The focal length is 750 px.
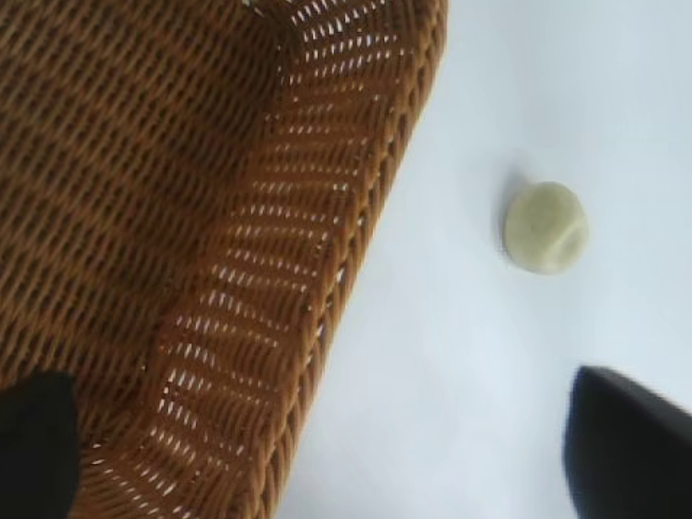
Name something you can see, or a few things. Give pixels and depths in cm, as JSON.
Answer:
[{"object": "pastry", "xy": [544, 225], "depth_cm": 49.6}]

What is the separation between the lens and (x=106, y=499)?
268 mm

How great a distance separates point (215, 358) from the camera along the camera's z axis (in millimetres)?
307

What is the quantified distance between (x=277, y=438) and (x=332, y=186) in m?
0.11

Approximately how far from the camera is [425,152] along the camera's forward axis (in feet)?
1.50

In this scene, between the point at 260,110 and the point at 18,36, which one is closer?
the point at 18,36

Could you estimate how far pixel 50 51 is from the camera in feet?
0.97

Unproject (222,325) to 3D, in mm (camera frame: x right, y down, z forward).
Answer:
(-52, 28, 312)

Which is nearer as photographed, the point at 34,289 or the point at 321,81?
the point at 34,289

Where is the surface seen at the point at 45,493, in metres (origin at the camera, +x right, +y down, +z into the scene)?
(-0.044, 0.034, 0.109)

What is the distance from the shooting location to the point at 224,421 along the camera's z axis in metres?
0.29

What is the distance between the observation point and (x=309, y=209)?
1.032 ft

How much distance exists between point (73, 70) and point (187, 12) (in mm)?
62

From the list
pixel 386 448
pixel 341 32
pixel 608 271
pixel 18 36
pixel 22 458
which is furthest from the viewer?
pixel 608 271

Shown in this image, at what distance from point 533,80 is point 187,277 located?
0.31 m

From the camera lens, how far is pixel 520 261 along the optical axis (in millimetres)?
510

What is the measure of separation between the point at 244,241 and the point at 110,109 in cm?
7.8

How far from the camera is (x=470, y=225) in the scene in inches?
19.18
